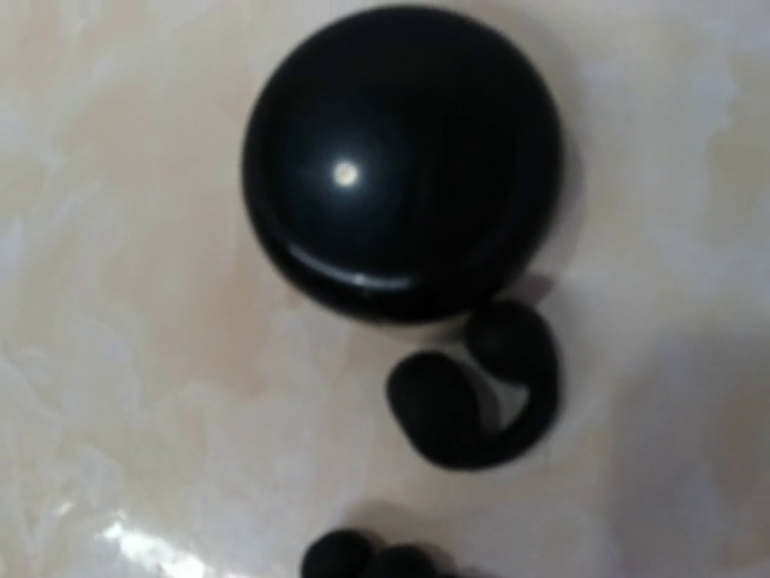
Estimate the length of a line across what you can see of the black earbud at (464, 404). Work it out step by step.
True span ≈ 2.7 cm
Opposite edges: (410, 442), (555, 344)
Apparent span = √((555 - 410)² + (442 - 344)²) = 175 px
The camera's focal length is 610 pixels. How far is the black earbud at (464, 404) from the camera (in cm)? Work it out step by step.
Distance from the camera = focal length · true span / apparent span = 610 · 2.7 / 175 = 9.4 cm
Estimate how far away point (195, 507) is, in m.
0.111
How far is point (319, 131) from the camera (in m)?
0.087
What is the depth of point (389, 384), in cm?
9.6
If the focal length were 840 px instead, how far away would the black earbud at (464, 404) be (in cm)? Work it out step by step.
Distance from the camera = focal length · true span / apparent span = 840 · 2.7 / 175 = 13.0 cm
